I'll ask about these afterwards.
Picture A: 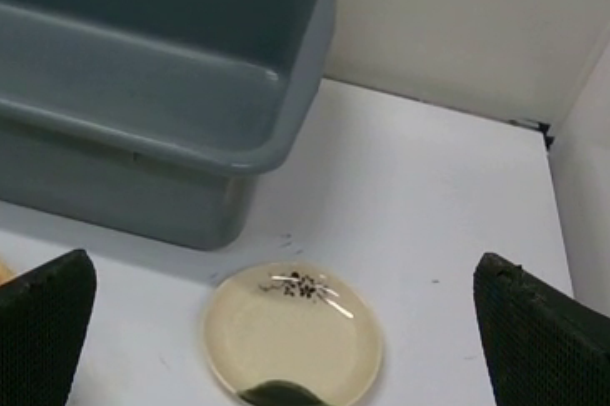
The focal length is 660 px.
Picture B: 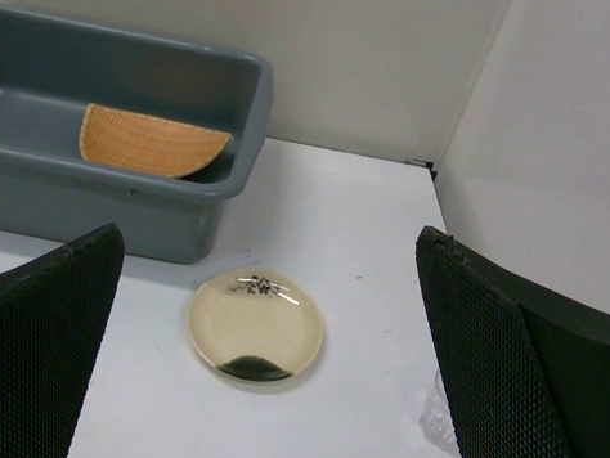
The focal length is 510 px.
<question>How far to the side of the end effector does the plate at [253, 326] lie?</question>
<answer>Left by 3.3 centimetres</answer>
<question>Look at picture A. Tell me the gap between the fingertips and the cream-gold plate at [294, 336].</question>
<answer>Roughly 41.8 centimetres</answer>
